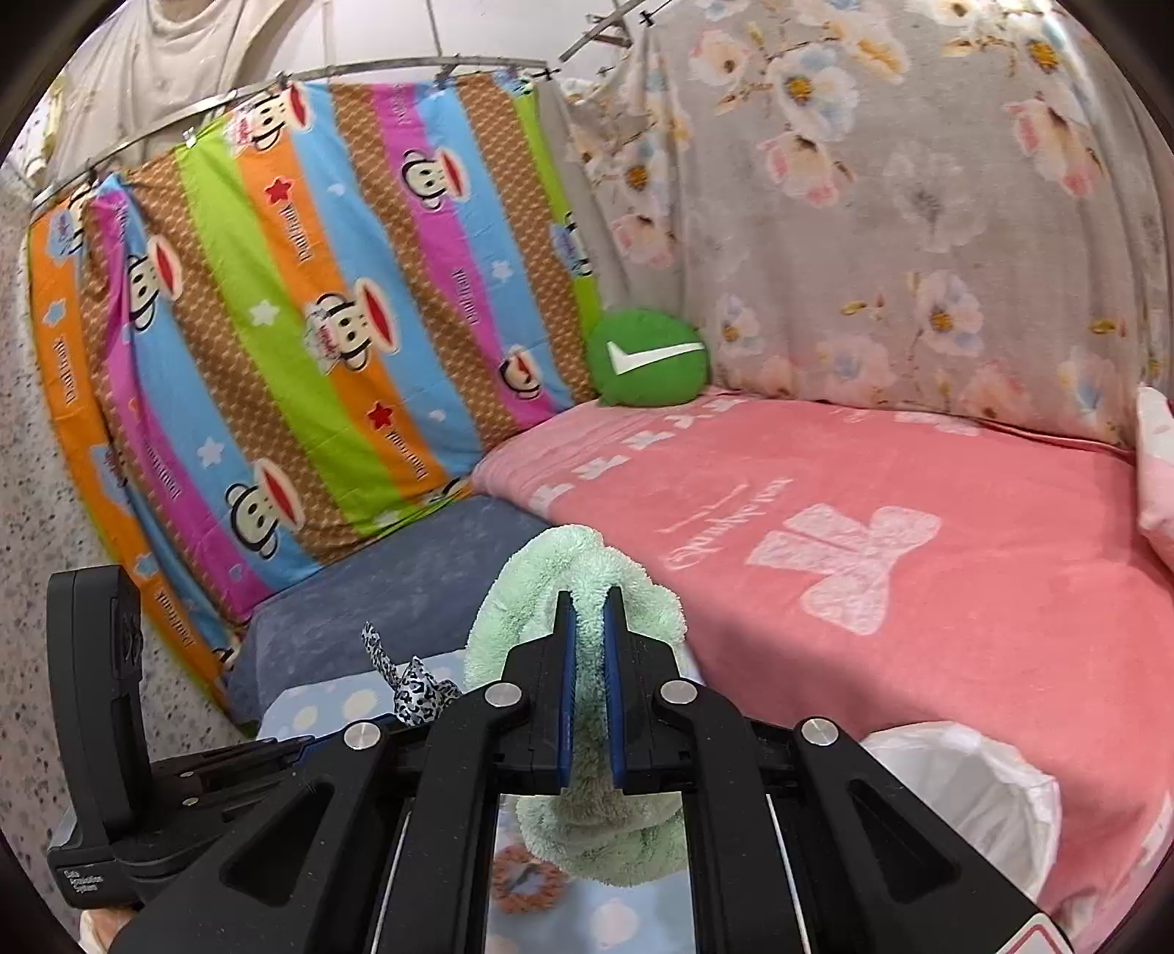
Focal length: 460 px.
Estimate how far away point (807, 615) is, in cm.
47.1
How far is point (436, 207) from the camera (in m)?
0.913
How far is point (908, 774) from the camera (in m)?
0.315
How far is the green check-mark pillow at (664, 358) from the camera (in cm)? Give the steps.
True span ≈ 35.6 cm
Edges: (587, 358), (707, 358)
Span in pixels = 707 - 587 = 120 px
Depth = focal length · true span / span in pixels = 460 · 35.6 / 120 = 136.5 cm
